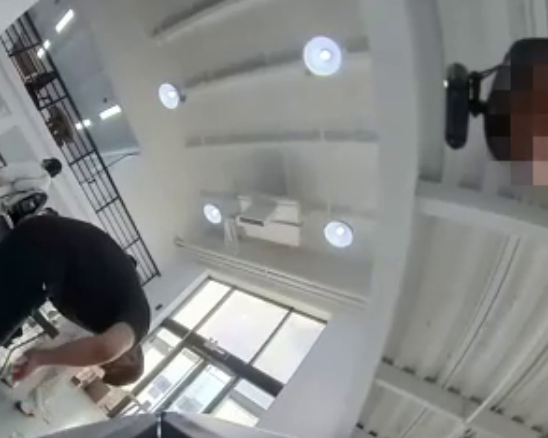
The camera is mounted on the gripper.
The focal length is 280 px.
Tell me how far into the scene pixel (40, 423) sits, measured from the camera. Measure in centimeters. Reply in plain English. Seen from the camera, pixel (40, 423) lies at a depth of 117 cm.
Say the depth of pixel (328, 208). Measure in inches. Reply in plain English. Along the camera's viewing axis, pixel (328, 208) is 247 in out.
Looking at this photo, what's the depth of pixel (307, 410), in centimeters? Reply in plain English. Pixel (307, 410) sits 406 cm from the camera.
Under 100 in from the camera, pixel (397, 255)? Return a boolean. true
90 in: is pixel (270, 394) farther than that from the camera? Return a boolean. true
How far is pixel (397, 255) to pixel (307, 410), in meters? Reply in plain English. The 3D distance between pixel (397, 255) and pixel (307, 410) comes to 3.53 m.
